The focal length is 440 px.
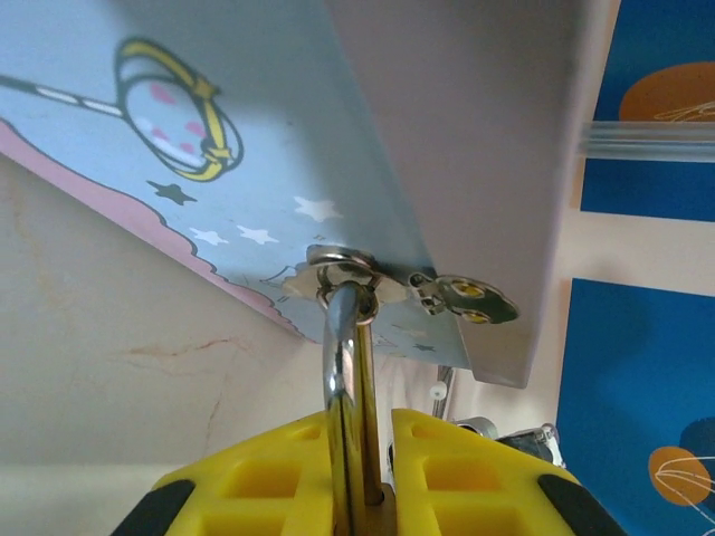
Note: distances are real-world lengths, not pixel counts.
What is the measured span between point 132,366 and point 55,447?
0.063 feet

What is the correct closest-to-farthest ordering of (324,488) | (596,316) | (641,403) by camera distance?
(324,488) → (641,403) → (596,316)

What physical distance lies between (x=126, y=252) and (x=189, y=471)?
0.149ft

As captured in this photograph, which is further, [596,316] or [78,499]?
[596,316]

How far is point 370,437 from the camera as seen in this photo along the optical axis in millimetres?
67

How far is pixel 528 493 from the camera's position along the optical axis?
60 millimetres

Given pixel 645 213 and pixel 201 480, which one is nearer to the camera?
pixel 201 480

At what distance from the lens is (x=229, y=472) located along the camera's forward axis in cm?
6.7

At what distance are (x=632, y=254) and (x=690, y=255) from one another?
0.070 m

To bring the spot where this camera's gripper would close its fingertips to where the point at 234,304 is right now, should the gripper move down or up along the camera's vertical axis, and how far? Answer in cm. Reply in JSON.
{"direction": "up", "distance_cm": 2.5}

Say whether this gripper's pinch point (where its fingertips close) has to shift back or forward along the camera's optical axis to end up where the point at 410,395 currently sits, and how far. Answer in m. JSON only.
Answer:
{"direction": "forward", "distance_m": 0.241}

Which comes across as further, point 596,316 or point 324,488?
point 596,316

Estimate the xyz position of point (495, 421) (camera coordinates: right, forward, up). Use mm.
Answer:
(183, 582, -205)

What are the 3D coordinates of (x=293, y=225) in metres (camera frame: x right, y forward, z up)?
(-0.010, 0.067, 0.006)

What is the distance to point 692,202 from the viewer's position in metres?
0.622

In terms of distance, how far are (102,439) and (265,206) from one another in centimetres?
6.4

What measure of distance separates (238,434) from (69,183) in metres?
0.091

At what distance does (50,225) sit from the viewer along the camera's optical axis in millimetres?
74

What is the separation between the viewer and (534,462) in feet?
0.222

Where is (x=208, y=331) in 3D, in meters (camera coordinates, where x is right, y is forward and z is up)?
(-0.039, 0.114, -0.017)

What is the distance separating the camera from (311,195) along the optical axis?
0.058m

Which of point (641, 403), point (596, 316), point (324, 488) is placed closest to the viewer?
point (324, 488)

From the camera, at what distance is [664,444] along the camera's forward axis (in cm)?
51.7

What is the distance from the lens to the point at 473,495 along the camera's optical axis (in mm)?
60

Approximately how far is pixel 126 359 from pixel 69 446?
1.8 cm

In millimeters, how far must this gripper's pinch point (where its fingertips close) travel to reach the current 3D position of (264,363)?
57

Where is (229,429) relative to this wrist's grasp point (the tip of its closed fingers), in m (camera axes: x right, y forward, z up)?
(-0.039, 0.034, -0.013)
